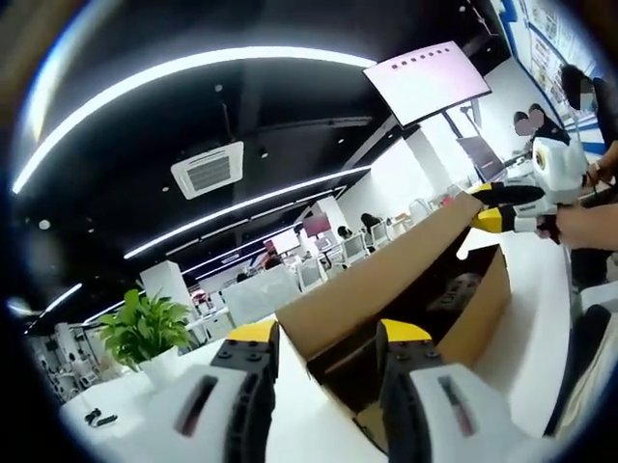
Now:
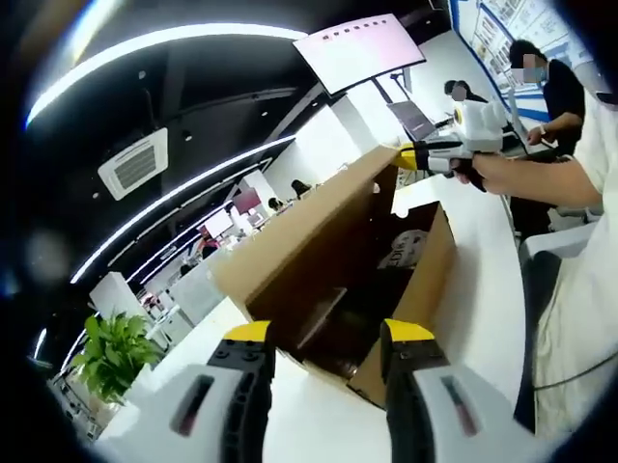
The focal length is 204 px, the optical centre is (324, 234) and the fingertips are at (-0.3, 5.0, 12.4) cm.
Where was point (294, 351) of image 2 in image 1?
[319, 374]
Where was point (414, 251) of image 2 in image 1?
[466, 295]
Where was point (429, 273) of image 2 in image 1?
[476, 320]
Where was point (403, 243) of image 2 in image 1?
[457, 286]
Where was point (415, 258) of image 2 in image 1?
[465, 302]
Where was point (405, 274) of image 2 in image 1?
[452, 316]
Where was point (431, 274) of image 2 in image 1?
[478, 321]
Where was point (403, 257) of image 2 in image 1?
[454, 300]
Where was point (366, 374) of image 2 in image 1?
[375, 412]
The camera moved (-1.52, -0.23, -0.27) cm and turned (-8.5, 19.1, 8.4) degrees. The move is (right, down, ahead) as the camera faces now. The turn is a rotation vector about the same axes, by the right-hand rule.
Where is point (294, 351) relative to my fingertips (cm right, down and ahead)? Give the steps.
Match in image 1: (319, 374)
Lens distortion: too large to triangulate
Depth by eye ≈ 22.3 cm
Right of the camera ≈ -3.7 cm
Down from the camera ≈ 14.7 cm
From the fingertips = (right, down, depth) - fingertips = (-3.7, 14.7, 22.3) - (-0.3, 5.0, 12.4) = (-3.4, 9.7, 9.9) cm
Between the fingers? no
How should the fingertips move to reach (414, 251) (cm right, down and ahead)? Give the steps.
Match in image 1: (466, 295)
Lens distortion: too large to triangulate
Depth by eye ≈ 26.5 cm
Right of the camera ≈ 12.6 cm
Down from the camera ≈ 2.4 cm
From the fingertips = (right, down, depth) - fingertips = (12.6, 2.4, 26.5) - (-0.3, 5.0, 12.4) = (12.9, -2.6, 14.1) cm
Between the fingers? no
